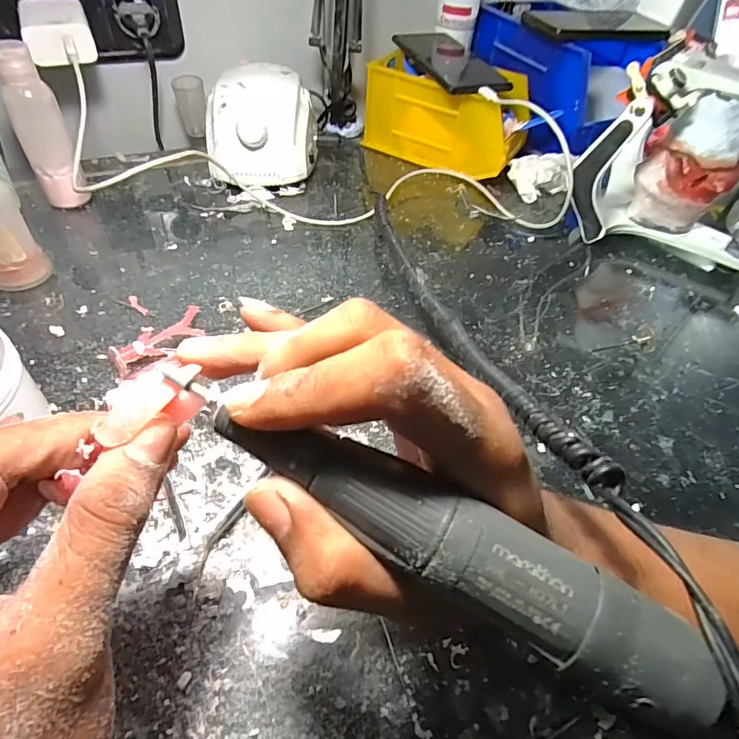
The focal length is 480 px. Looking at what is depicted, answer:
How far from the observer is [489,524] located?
12.4 centimetres

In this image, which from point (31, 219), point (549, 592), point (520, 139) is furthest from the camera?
point (520, 139)

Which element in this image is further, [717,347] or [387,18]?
[387,18]

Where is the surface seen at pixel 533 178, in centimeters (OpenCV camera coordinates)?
(17.6, -20.6, 51.3)

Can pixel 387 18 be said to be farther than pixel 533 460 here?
Yes

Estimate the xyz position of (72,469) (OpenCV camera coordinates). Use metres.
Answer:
(-0.087, 0.029, 0.139)

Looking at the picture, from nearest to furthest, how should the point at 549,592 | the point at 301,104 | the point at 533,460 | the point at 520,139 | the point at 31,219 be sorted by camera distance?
the point at 549,592 < the point at 533,460 < the point at 31,219 < the point at 301,104 < the point at 520,139

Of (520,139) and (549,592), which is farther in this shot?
(520,139)

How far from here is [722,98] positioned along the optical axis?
37.8 cm

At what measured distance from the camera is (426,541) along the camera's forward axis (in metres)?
0.120

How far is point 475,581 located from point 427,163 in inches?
20.64

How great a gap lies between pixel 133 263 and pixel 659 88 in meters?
0.444

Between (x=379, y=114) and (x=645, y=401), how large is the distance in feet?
1.361

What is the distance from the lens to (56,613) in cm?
11.6

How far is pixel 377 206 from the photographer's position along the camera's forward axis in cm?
45.9

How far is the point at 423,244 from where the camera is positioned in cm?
45.1

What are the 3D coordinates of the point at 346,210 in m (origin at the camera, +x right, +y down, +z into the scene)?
(-0.023, -0.160, 0.481)

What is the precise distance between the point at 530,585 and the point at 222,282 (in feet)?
1.120

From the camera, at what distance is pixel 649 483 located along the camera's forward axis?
299mm

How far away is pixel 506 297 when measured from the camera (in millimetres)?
410

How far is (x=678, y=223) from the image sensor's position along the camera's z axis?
448 millimetres

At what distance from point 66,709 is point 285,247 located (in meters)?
0.368

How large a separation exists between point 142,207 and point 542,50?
0.473m
